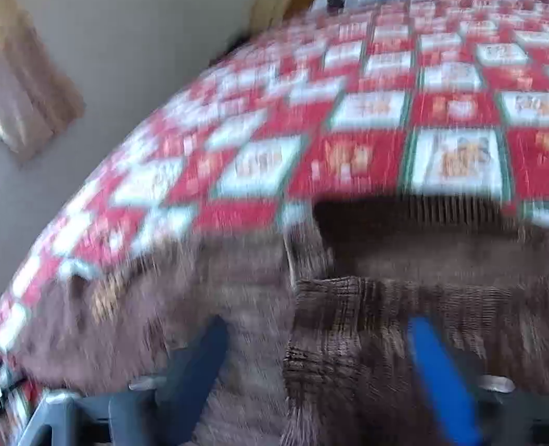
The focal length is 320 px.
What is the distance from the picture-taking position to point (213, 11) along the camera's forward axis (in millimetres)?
1537

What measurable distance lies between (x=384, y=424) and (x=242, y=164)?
10.80 inches

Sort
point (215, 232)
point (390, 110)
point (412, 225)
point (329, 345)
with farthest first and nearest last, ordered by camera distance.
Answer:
point (390, 110)
point (215, 232)
point (412, 225)
point (329, 345)

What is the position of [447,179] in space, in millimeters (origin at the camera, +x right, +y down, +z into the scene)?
(126, -33, 209)

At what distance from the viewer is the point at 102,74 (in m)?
1.281

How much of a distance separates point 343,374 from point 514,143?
227 millimetres

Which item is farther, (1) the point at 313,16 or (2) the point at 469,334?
(1) the point at 313,16

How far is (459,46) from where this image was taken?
0.398 metres

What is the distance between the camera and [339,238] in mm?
191

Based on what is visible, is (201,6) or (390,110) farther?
(201,6)

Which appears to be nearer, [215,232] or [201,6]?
[215,232]

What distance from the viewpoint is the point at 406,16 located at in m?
0.633

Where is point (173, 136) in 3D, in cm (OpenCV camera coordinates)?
(-18.2, -15.1, 53.2)

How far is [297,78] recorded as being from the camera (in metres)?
0.522

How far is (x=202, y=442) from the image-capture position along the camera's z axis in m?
0.141

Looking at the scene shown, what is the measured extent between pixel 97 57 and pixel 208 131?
1293 mm

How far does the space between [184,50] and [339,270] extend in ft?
6.415

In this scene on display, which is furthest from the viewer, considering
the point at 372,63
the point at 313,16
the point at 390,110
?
the point at 313,16

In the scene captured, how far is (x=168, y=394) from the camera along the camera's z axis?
0.229 ft

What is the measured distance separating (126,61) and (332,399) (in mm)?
1747

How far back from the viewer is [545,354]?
96mm

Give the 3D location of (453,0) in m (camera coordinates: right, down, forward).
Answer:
(0.504, -0.683, 0.675)

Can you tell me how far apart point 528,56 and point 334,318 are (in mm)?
471
